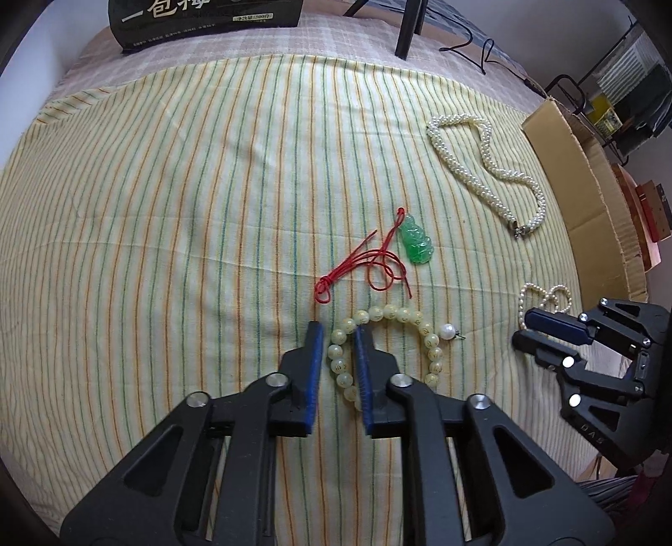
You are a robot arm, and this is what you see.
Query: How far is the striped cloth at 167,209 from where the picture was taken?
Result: 116 mm, roughly.
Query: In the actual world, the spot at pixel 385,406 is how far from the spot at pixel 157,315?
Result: Looks like 108 mm.
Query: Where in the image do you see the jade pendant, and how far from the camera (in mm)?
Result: 415,243, 143 mm
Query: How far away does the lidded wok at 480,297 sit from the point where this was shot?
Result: I can't spot any lidded wok.
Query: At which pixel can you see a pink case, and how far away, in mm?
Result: I don't see a pink case.
